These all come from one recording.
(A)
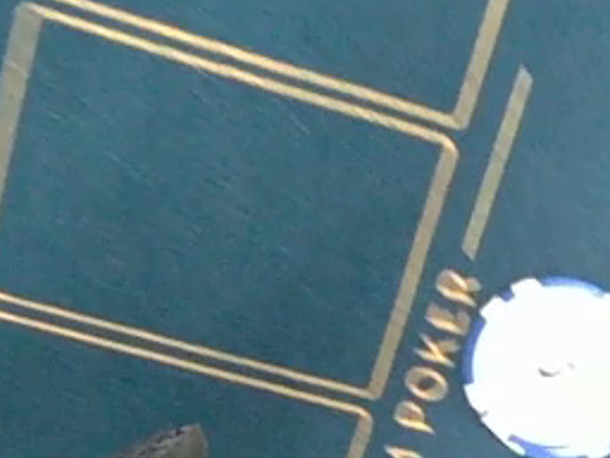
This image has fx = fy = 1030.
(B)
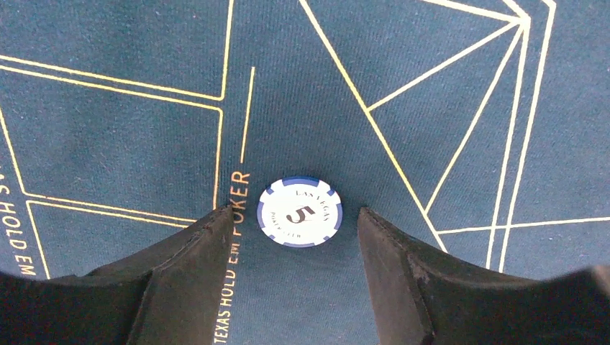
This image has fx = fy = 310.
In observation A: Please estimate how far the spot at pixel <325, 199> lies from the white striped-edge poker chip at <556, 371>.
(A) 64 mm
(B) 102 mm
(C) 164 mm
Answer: A
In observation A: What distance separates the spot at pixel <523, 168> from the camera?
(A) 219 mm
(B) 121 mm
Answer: A
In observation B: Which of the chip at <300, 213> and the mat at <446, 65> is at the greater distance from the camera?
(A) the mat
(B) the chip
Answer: B
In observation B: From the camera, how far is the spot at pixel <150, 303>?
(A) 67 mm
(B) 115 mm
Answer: A
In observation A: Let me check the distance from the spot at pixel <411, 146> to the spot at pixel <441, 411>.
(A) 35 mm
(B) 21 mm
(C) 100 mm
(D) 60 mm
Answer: D
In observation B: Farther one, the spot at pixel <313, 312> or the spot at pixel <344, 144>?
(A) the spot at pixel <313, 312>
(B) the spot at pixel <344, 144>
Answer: A
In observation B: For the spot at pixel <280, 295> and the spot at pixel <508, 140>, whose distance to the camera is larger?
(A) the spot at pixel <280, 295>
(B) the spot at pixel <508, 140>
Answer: A
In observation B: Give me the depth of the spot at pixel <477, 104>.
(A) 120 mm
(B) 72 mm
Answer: A
